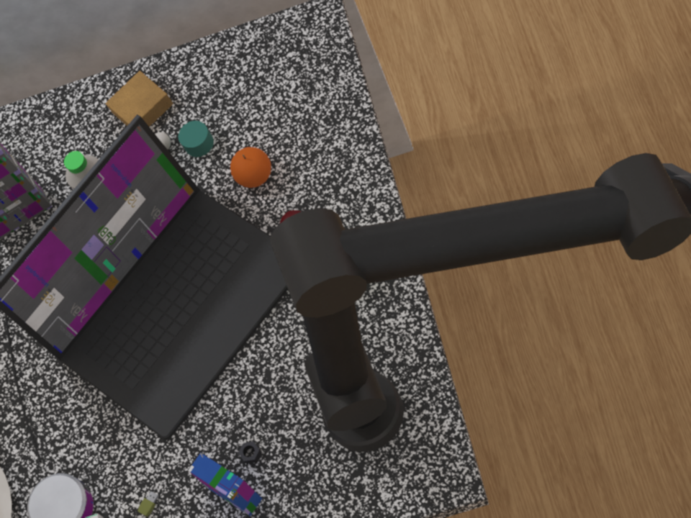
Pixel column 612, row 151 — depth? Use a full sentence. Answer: The estimated depth of pixel column 612, row 151 from the camera is 9.1ft.
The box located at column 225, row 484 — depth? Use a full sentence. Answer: The estimated depth of the box located at column 225, row 484 from the camera is 6.3ft.
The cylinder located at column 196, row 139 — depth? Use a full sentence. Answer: The estimated depth of the cylinder located at column 196, row 139 from the camera is 7.3ft.
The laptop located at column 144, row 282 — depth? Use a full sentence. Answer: The estimated depth of the laptop located at column 144, row 282 from the camera is 7.1ft.
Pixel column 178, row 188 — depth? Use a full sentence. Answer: The estimated depth of pixel column 178, row 188 from the camera is 7.1ft.
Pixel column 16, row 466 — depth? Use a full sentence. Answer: The estimated depth of pixel column 16, row 466 from the camera is 6.8ft.
